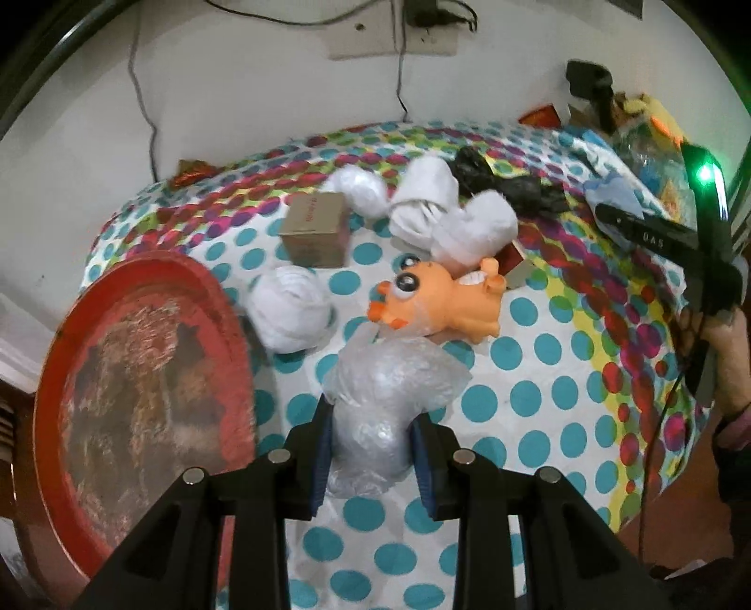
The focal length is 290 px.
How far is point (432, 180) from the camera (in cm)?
19.5
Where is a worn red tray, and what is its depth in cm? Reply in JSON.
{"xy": [144, 392], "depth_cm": 18.4}
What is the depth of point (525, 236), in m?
0.229
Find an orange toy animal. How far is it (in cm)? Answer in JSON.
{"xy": [423, 295], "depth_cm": 15.6}
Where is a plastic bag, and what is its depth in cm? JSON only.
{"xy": [379, 386], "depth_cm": 10.2}
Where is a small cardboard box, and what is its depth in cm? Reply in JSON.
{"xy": [314, 232], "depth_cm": 19.0}
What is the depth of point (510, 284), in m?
0.193
